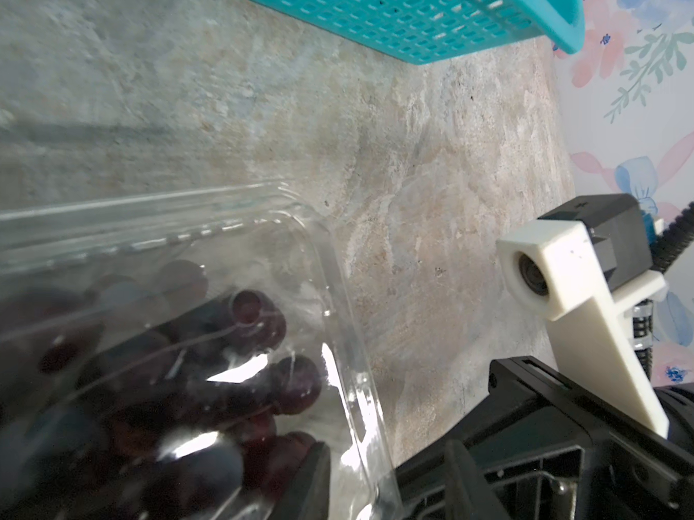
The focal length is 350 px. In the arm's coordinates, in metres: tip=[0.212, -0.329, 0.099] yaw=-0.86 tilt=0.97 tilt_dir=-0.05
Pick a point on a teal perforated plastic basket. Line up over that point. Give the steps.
Teal perforated plastic basket: pixel (428, 4)
Going straight down, the gripper lands at: (252, 404)
Offset right in the image ≈ 0.045 m
Offset up in the image ≈ 0.179 m
Image right, in the arm's axes = (cos(yaw), sin(yaw)) = (cos(-0.86), sin(-0.86)) = (0.652, -0.758)
Image up, in the arm's axes = (-sin(yaw), cos(yaw)) = (0.758, 0.652)
Move = offset right · image right + offset up · image up = 0.045 · (0.652, -0.758) + 0.179 · (0.758, 0.652) = (0.165, 0.083) m
New position = tip + move = (0.212, -0.329) + (0.165, 0.083) = (0.377, -0.246) m
Length of the move = √(0.165² + 0.083²) = 0.185 m
Lined up to begin with (within 0.02 m)? 0.185 ≥ 0.02, so no
